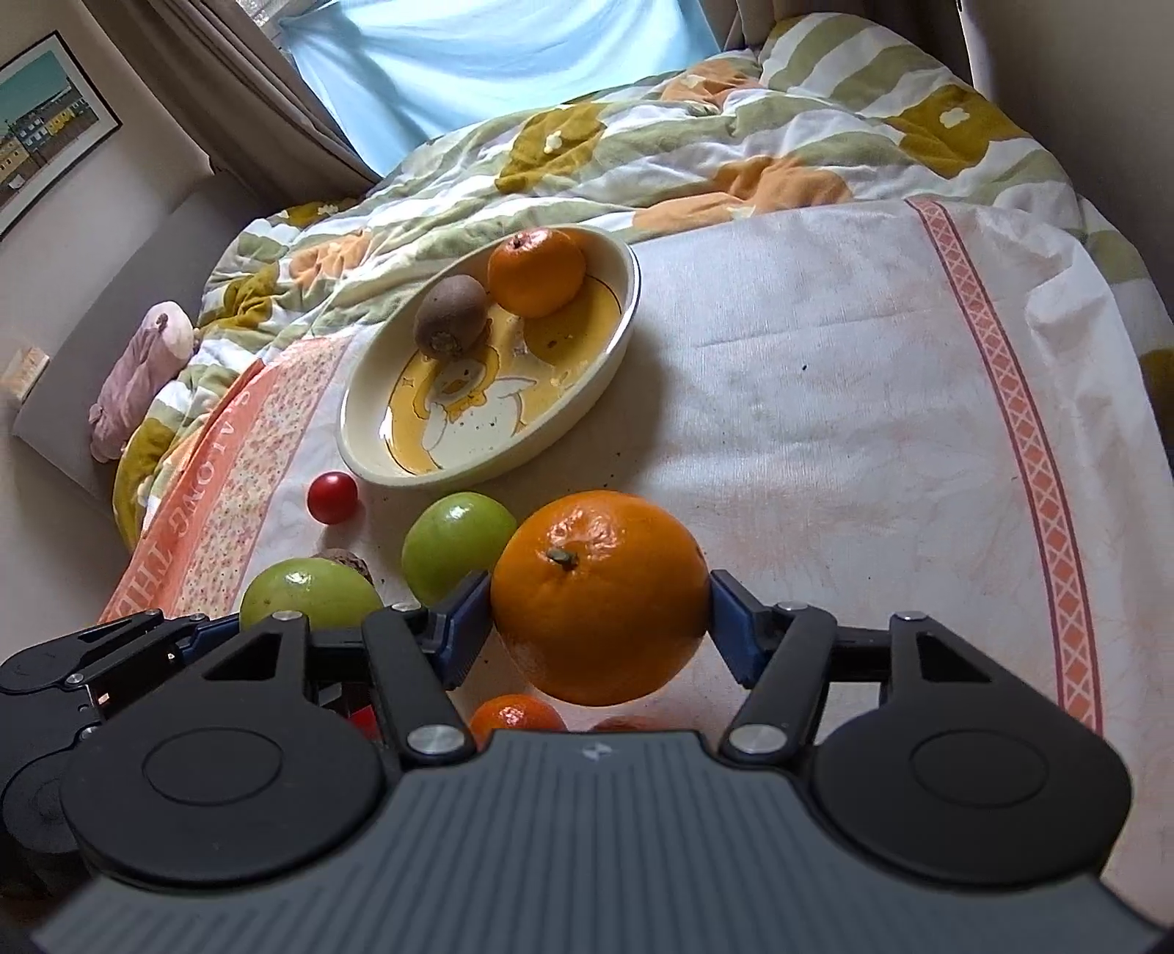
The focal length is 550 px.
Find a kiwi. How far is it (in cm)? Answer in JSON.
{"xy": [450, 316], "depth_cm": 32.1}
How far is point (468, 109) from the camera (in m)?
1.372
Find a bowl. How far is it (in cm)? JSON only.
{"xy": [417, 422], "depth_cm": 32.3}
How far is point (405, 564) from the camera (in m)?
0.212
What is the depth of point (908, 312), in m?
0.228
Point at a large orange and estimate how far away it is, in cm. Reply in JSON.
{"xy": [601, 584], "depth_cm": 11.6}
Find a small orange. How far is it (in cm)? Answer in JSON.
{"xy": [515, 710], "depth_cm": 16.8}
